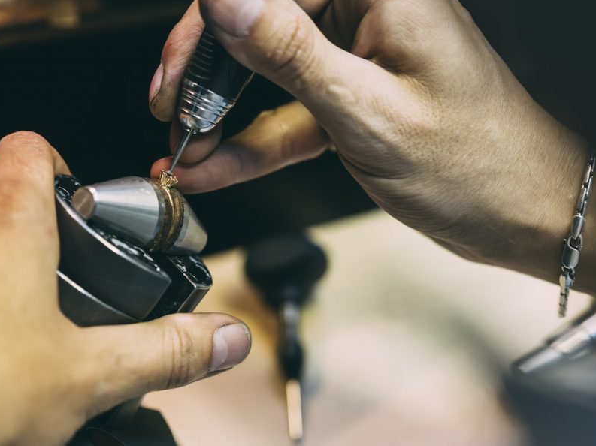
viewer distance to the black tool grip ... 25.7 cm.
